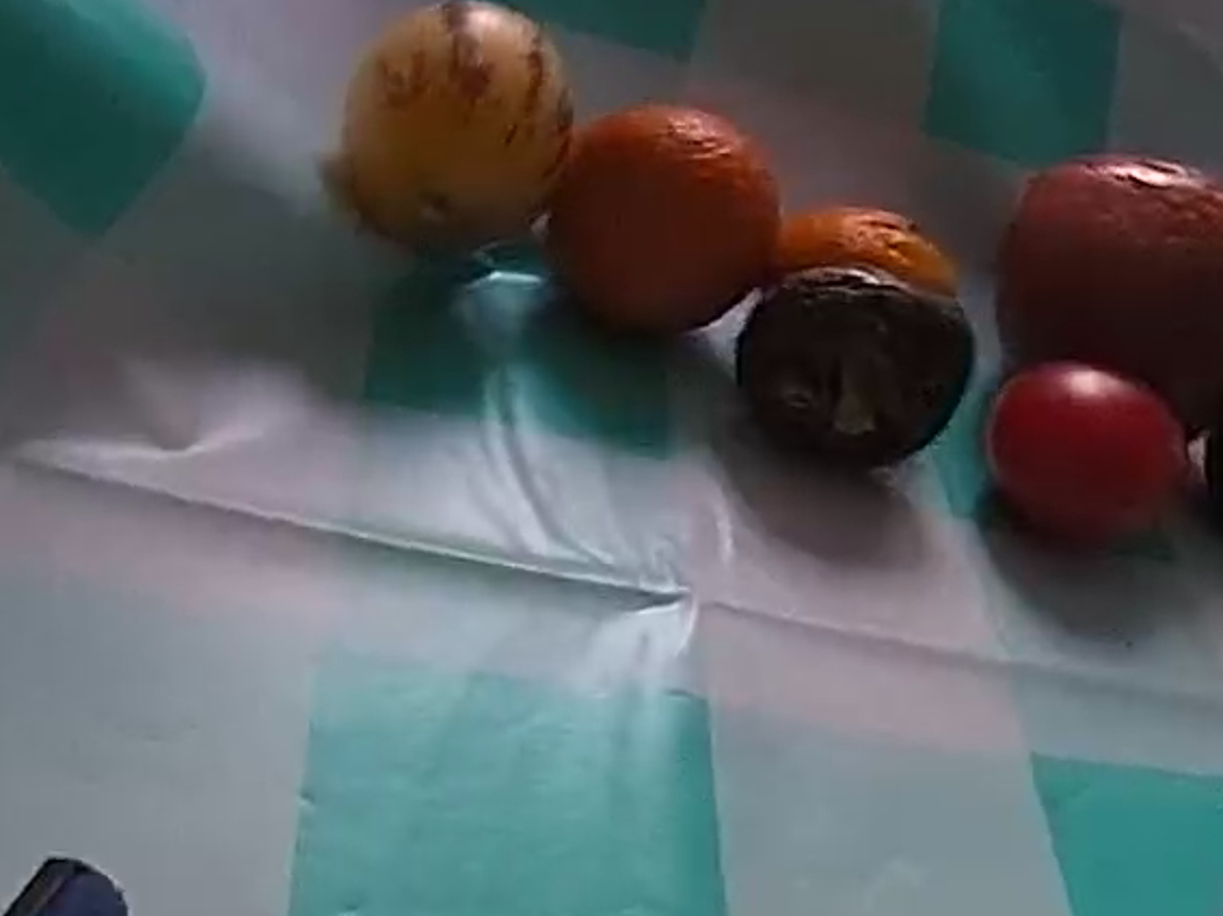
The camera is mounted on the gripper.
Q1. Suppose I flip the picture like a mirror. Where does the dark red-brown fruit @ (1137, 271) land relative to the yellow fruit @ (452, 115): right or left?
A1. left

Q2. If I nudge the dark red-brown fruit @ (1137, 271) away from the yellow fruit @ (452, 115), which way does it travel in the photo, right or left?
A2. right

